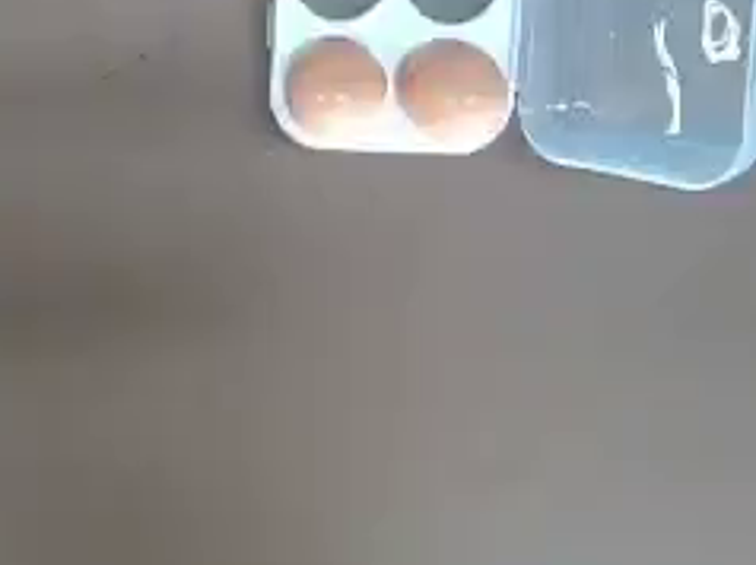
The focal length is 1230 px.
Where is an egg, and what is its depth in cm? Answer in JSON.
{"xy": [449, 84], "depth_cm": 51.1}
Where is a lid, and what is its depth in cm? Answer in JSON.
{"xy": [655, 4], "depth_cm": 49.6}
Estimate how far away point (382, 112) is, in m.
0.517
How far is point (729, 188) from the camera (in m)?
0.554
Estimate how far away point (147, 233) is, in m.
0.571
